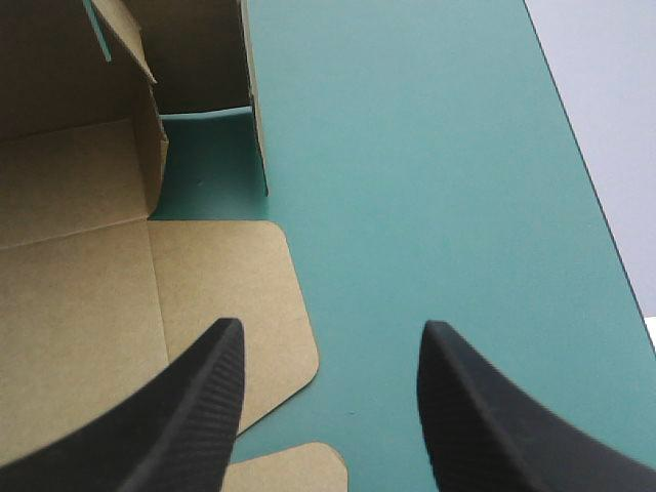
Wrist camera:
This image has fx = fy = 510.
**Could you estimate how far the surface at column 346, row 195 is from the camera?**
0.416 m

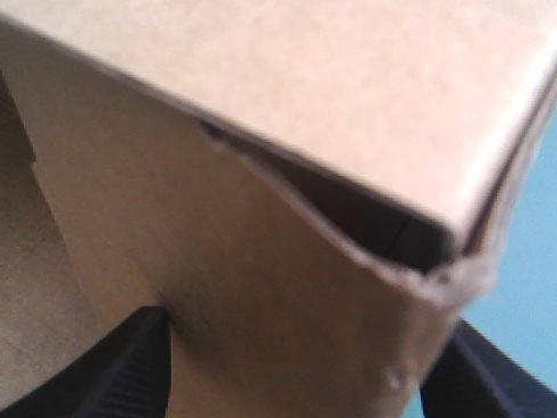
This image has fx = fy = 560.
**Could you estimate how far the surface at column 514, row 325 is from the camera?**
0.241 m

